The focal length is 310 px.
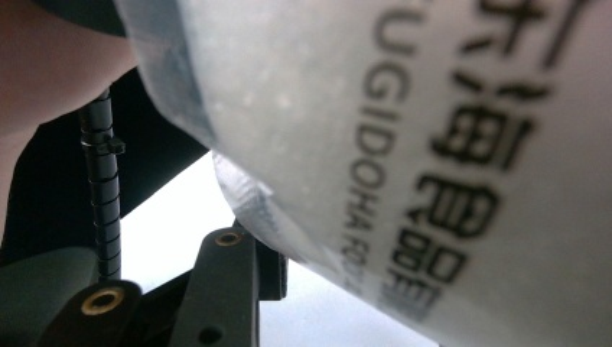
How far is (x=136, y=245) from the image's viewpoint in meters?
0.329

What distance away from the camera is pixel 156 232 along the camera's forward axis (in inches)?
12.99

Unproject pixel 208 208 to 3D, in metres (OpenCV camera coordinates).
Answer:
(-0.100, 0.037, 0.323)

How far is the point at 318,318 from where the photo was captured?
0.209m

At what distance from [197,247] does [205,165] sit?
11.3 cm

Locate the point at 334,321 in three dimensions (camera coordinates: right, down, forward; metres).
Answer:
(0.019, 0.097, 0.204)

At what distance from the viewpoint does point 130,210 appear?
37.5 cm

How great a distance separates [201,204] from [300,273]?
0.491ft

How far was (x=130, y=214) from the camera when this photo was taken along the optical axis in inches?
14.39

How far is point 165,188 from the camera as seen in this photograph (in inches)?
14.72

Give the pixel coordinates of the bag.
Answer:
(433,145)

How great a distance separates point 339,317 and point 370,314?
0.020 metres

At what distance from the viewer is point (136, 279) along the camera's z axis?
296mm

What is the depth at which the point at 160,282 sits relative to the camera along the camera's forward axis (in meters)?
0.282
